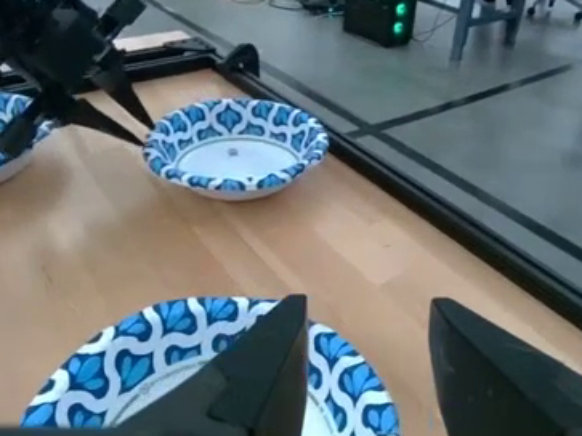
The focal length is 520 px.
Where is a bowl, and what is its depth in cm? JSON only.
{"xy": [228, 148], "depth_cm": 57.5}
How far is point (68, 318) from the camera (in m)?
0.381
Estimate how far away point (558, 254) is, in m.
1.821
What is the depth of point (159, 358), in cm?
31.4
